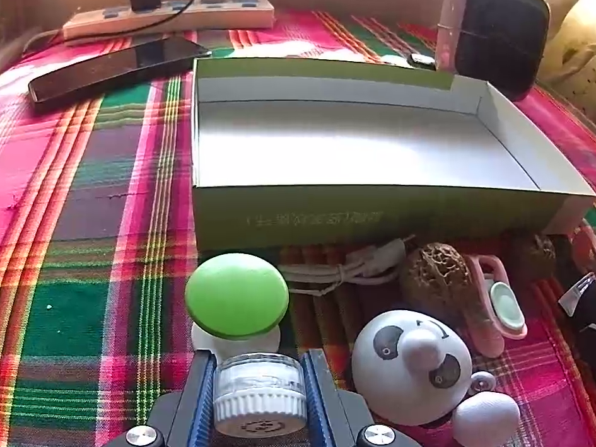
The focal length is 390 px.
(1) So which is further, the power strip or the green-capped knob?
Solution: the power strip
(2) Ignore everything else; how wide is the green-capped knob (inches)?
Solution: 1.3 in
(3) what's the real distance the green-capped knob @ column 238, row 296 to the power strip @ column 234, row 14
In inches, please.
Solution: 15.8 in
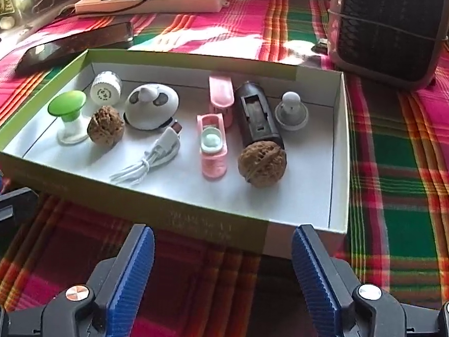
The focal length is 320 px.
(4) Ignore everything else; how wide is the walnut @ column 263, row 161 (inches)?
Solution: 1.1 in
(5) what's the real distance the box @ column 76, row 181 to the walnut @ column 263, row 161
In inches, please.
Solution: 4.4 in
